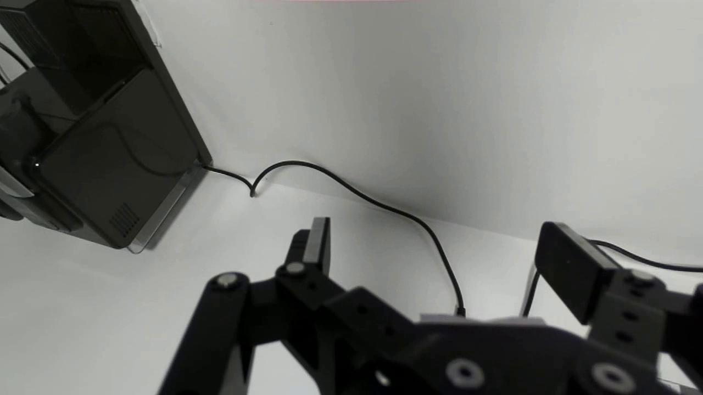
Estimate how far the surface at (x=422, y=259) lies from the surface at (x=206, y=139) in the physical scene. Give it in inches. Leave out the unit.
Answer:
18.2
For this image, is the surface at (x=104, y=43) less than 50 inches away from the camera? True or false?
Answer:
true
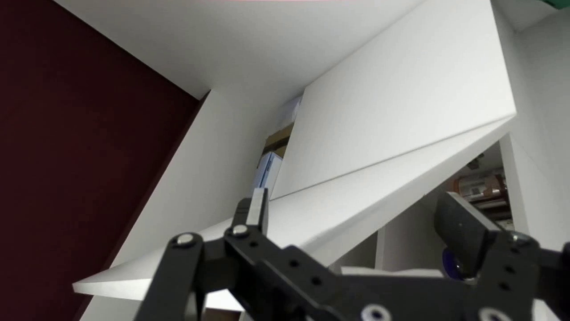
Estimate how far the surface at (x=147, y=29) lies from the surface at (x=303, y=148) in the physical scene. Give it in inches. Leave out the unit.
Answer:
36.4
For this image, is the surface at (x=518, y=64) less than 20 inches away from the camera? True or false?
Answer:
false
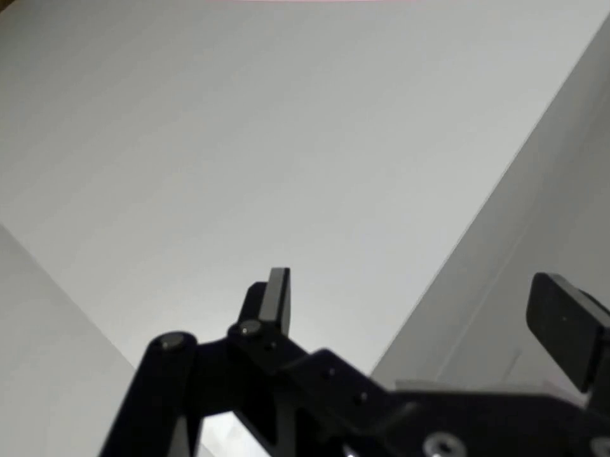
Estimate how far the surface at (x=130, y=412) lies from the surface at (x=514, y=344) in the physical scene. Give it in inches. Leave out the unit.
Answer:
19.8
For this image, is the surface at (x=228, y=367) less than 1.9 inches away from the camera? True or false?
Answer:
false
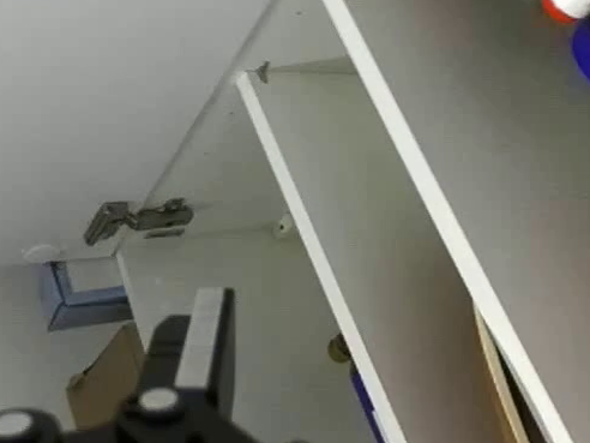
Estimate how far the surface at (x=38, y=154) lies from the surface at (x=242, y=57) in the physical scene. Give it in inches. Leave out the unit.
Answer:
8.3
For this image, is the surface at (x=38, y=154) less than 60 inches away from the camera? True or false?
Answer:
true
